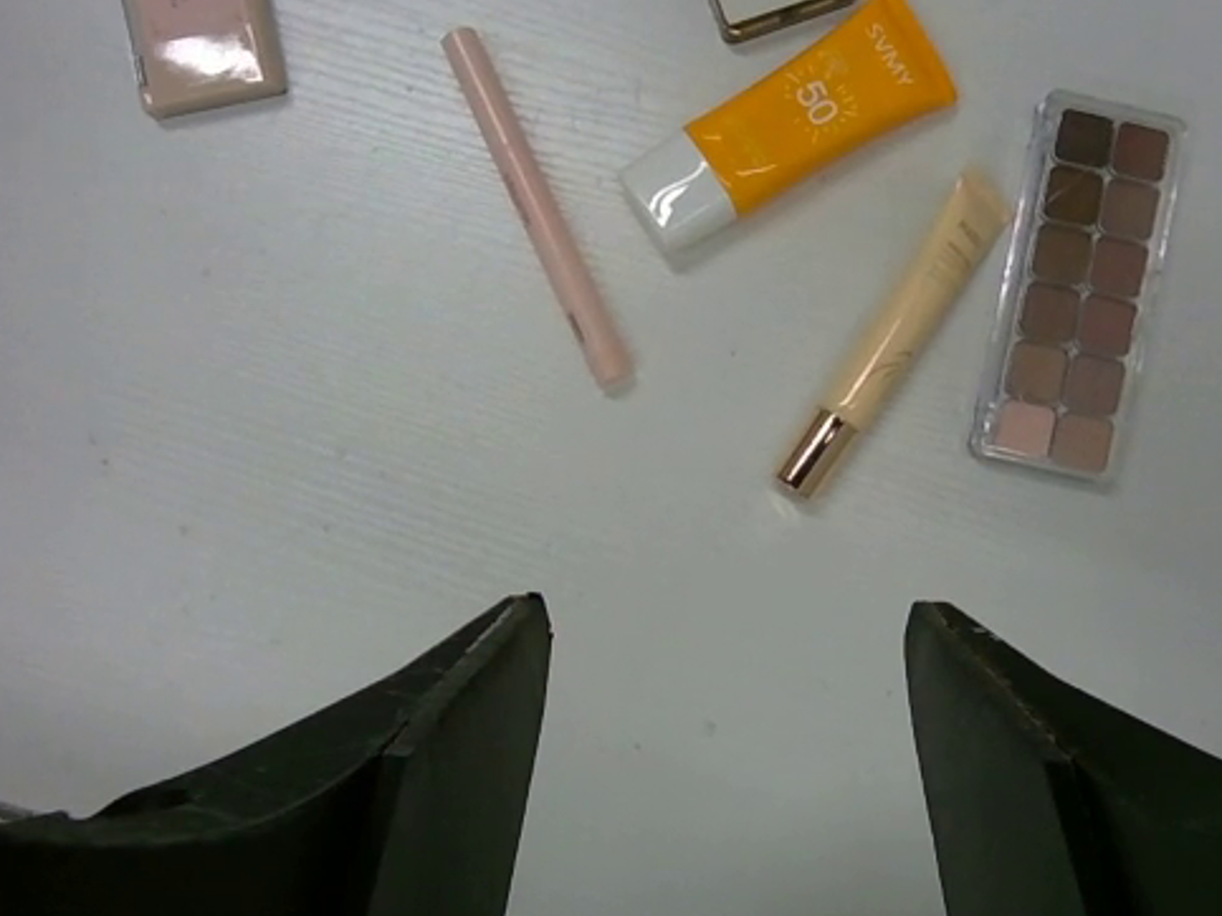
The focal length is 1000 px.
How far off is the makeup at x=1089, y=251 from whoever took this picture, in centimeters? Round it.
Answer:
About 34 cm from the camera.
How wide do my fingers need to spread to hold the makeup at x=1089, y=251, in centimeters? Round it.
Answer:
Approximately 5 cm.
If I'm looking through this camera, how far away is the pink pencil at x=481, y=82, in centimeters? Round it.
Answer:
About 33 cm.
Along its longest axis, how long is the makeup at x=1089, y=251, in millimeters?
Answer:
128 mm, roughly.
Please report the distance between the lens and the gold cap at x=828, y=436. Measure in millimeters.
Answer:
The depth is 331 mm.
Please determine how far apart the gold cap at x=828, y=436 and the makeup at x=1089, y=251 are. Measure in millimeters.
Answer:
It's about 113 mm.
